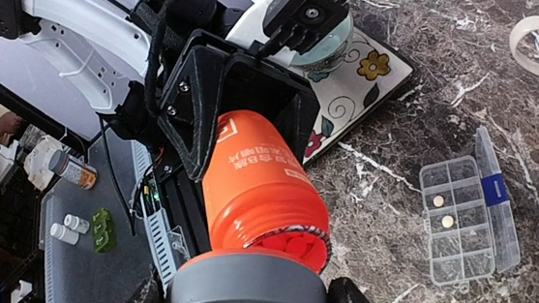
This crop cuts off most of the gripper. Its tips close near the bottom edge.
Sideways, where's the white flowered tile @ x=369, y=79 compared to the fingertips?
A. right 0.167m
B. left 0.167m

A. right 0.167m

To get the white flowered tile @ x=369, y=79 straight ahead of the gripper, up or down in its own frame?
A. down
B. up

A. down

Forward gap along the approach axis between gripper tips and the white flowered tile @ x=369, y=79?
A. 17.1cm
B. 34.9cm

B. 34.9cm

